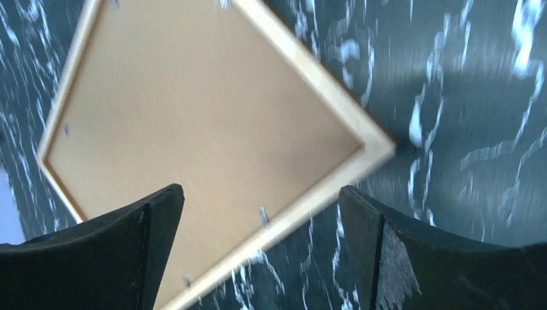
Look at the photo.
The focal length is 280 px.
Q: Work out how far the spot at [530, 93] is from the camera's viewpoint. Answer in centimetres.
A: 17.4
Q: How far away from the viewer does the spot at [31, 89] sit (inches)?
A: 17.7
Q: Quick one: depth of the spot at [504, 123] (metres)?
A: 0.183
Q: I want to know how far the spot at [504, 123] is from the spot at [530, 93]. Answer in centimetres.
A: 2.2
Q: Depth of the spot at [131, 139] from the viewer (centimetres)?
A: 34.9
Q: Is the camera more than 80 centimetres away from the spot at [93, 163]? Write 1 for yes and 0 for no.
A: 0
